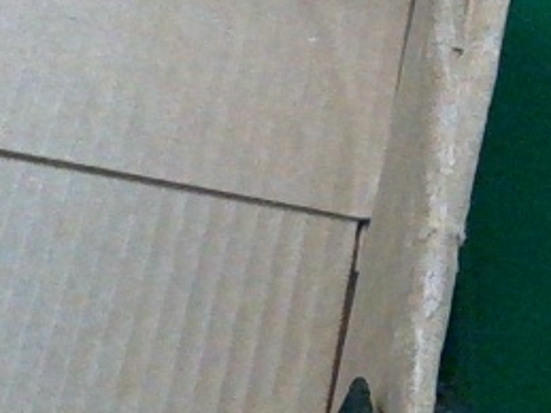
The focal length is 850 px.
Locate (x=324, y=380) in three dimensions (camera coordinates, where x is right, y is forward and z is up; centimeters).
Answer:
(1.4, 24.7, -5.1)

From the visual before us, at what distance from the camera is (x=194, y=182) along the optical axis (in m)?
0.270

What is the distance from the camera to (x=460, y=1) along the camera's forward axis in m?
0.102

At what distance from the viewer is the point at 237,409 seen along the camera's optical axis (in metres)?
0.246

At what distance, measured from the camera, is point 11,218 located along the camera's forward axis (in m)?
0.268

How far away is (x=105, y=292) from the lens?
260 mm

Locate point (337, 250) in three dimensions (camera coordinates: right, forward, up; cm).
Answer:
(1.9, 26.0, -1.4)

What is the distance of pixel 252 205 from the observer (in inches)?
10.49

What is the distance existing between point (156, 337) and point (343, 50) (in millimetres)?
113

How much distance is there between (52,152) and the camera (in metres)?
0.276

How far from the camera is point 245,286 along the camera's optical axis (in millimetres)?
257

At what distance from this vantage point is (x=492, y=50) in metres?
0.097

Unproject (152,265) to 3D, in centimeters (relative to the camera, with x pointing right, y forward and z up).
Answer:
(-3.7, 26.2, -1.8)

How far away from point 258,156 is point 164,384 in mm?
77

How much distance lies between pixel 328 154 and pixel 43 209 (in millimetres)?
91

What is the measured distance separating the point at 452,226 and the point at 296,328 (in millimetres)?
168
